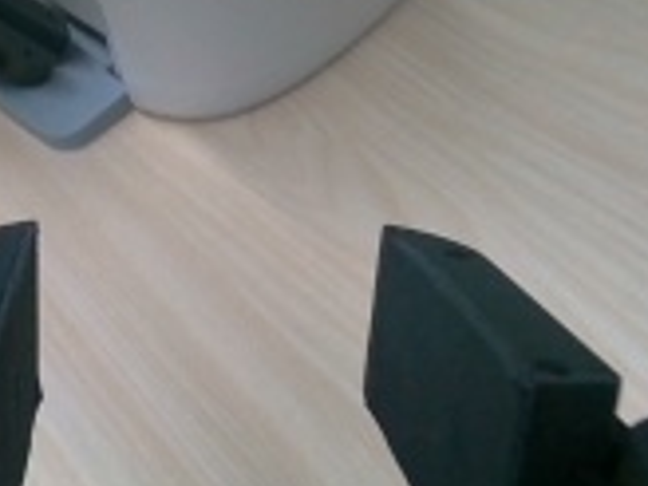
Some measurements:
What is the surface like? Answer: It is a pale surface with a wood-grain pattern.
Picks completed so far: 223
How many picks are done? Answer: So far, 223 picks have been completed.
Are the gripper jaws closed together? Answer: No, they are apart.
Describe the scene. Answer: Two dark gripper jaws are held open over a pale wood-grain surface. At the top left is the bottom of a smooth, light grey rounded object, next to a flat grey piece with something dark on it.
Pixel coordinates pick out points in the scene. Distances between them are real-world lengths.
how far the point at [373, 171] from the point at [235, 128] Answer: 57 millimetres.
